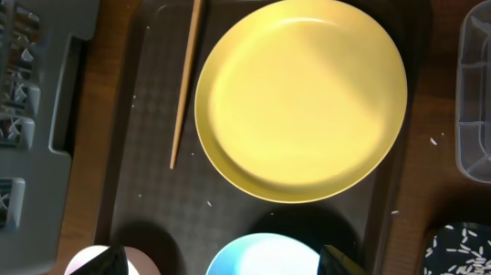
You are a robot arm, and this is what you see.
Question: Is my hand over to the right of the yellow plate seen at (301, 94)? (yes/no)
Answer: no

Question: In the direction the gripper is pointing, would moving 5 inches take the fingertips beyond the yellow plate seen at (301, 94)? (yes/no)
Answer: no

